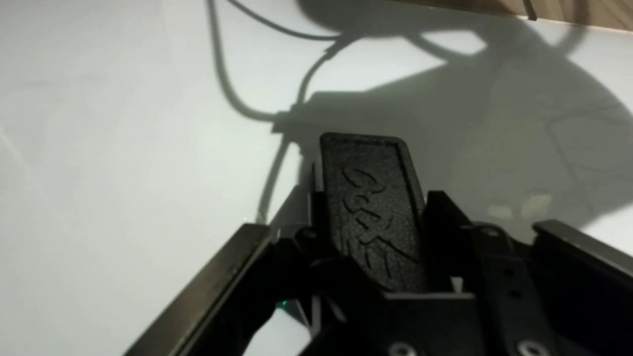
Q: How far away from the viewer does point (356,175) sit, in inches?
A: 6.8
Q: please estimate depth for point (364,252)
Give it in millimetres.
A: 149
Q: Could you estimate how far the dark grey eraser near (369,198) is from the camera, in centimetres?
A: 16.7
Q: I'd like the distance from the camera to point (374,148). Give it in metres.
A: 0.187
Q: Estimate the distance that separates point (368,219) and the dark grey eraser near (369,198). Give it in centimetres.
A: 1.1
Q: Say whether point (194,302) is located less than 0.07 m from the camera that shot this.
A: no
